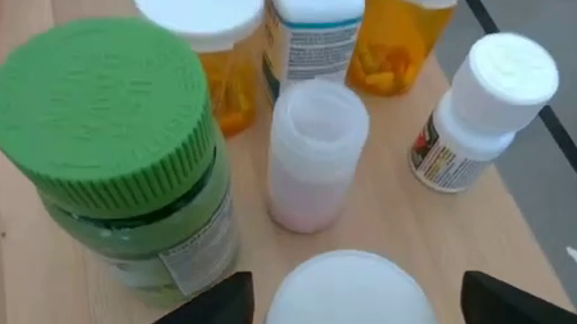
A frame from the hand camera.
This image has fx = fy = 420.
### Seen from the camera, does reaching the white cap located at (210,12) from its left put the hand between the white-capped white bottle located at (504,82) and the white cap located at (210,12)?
no

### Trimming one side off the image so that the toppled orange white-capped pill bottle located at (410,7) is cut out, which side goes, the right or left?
right

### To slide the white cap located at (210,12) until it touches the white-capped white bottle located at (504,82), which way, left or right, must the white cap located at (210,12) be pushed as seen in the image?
right

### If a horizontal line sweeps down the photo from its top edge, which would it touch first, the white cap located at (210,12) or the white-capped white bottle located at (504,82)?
the white cap

